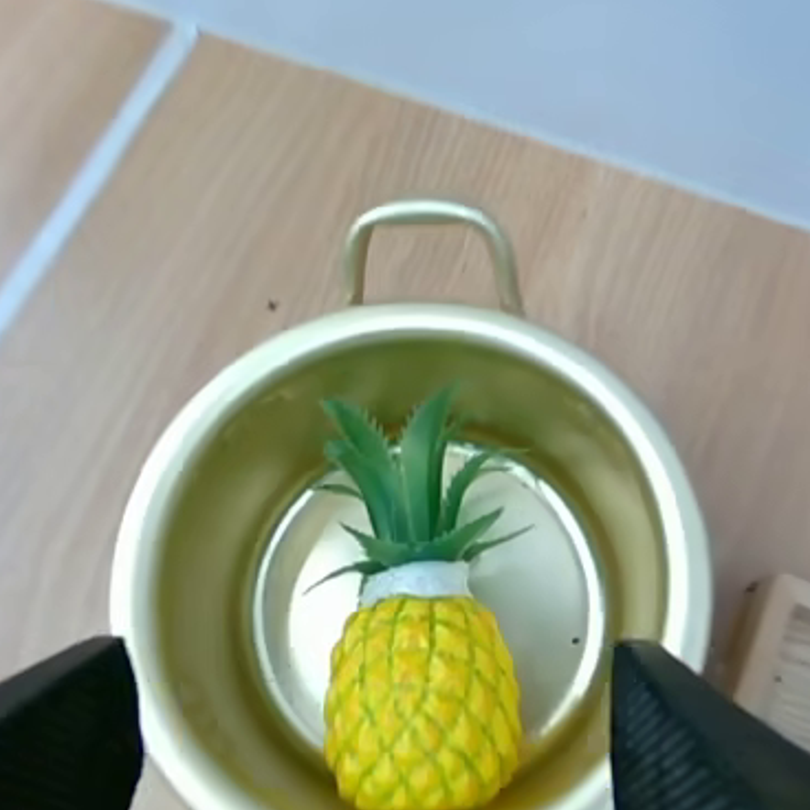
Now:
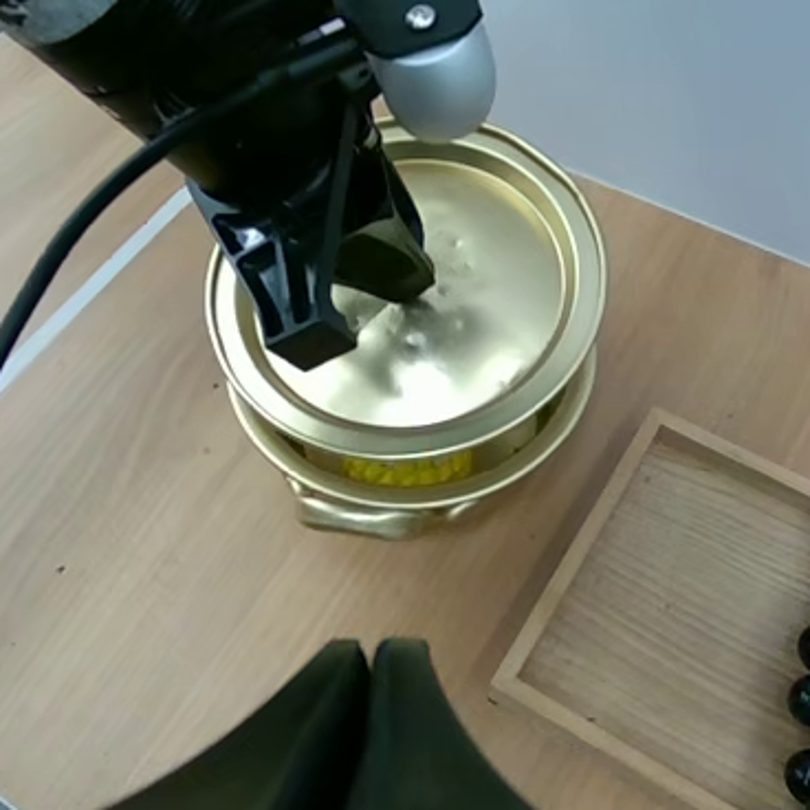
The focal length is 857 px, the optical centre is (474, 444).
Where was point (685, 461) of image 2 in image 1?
out of view
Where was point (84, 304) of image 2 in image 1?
out of view
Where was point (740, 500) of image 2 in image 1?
out of view
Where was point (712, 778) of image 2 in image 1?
out of view
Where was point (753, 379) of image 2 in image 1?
out of view
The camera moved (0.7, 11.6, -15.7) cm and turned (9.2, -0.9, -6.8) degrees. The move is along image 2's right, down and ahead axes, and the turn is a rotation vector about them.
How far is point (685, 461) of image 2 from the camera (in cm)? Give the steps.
Same point in image 1: out of view, so can't triangulate
Depth ≈ 42.5 cm
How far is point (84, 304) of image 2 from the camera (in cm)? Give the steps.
Same point in image 1: out of view, so can't triangulate
Depth ≈ 49.1 cm
